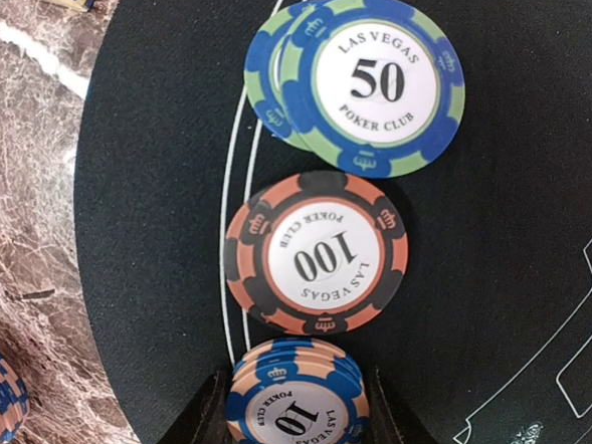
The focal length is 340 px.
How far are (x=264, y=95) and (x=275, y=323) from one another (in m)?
0.055

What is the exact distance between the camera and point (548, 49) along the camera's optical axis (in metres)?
0.078

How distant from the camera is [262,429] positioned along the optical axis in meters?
0.080

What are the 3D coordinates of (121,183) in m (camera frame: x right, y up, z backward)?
(-0.047, 0.010, -0.084)

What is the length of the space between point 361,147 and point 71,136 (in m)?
0.080

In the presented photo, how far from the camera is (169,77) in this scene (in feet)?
0.260

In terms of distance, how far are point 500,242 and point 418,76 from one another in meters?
0.056

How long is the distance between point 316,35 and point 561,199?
0.089 m

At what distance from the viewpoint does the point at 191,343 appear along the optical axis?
0.092m

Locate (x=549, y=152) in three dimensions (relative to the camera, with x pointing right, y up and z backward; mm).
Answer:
(77, 21, -84)

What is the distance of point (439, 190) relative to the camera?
0.086m

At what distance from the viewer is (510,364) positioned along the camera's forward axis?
0.097m

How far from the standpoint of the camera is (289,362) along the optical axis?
0.078 metres

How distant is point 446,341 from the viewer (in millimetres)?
94

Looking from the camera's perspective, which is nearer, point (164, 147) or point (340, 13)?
point (340, 13)

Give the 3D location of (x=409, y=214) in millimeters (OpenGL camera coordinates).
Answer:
(30, 2, -87)

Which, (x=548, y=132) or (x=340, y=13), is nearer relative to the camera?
(x=340, y=13)

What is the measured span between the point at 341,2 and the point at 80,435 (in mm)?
169

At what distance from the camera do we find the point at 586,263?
0.298 feet

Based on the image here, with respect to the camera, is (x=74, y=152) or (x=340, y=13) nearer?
(x=340, y=13)

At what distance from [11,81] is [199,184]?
0.077 metres
